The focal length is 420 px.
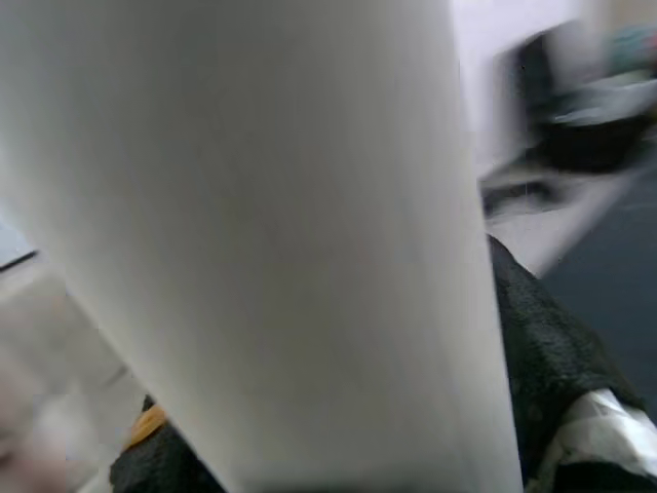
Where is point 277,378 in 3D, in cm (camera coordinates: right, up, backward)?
(-0.6, -1.7, -5.2)

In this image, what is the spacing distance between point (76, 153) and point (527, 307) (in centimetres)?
7.4

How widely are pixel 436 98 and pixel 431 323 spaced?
0.090 ft

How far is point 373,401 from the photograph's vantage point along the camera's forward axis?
54mm

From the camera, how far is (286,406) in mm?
54

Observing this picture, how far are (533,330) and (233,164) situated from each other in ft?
0.179

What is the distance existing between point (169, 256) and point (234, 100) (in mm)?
28

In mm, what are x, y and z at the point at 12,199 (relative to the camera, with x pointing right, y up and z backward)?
(-52, 7, -68)

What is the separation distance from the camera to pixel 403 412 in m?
0.055

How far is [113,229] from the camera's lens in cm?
6.5

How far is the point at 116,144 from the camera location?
0.061 metres

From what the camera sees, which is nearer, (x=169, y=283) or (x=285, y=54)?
(x=285, y=54)

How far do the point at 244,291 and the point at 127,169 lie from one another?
2.8 cm

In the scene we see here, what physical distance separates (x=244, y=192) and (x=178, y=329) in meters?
0.026

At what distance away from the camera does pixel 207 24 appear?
0.056 m

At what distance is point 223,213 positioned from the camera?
0.071 meters

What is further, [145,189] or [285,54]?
[145,189]

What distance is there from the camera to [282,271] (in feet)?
0.150

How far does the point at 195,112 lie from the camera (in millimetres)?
63

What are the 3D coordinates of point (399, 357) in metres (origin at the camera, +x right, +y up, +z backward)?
(0.009, -0.015, -0.052)
